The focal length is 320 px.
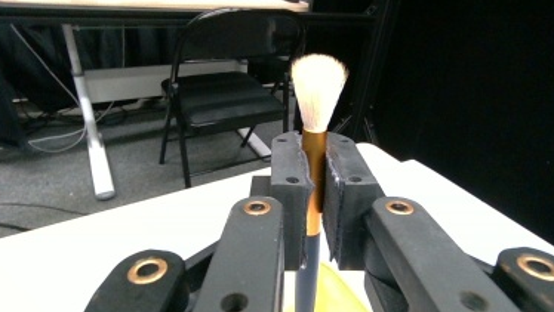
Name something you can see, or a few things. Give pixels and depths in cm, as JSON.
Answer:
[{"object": "makeup brush", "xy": [317, 93], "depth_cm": 9.2}]

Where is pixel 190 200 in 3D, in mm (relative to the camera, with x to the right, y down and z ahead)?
(-114, 59, 429)

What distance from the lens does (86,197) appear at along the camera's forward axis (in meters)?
1.28

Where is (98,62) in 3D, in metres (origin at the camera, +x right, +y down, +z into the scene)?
(-0.852, -0.446, 1.571)

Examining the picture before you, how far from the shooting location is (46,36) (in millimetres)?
1447

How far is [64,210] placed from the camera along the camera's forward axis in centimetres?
121.2

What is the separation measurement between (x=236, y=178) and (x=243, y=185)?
0.071 feet

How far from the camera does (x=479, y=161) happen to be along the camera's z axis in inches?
41.09

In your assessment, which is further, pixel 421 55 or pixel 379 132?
pixel 379 132

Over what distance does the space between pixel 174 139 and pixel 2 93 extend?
0.68m

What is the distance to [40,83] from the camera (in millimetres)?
1559

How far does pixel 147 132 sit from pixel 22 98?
585mm

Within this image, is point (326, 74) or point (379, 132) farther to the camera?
point (379, 132)

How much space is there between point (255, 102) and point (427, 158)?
70.0 cm

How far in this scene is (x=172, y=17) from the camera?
2.992 feet

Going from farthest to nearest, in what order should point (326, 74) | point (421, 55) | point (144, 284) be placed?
point (421, 55) → point (326, 74) → point (144, 284)

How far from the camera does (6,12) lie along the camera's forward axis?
2.436 ft

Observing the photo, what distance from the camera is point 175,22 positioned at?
92.4 cm
